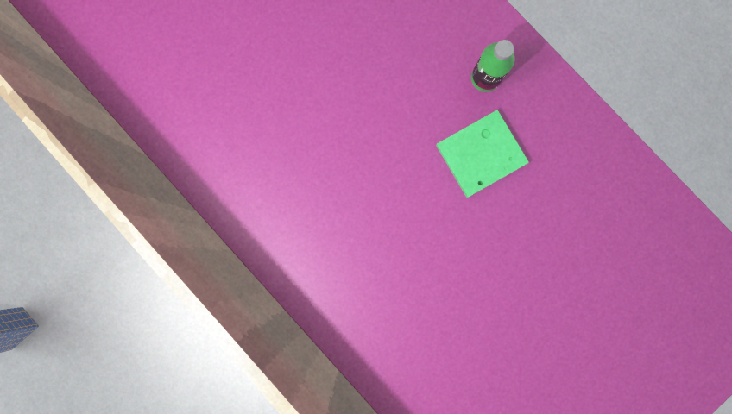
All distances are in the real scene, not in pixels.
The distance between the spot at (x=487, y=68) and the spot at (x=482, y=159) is 17.1 cm.
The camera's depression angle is 85 degrees.
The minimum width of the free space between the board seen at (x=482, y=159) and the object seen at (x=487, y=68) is 4.0 cm.
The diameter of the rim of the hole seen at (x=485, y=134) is 1.8 cm.
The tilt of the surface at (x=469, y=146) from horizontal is 0 degrees.
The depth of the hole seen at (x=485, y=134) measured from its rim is 0.7 cm.
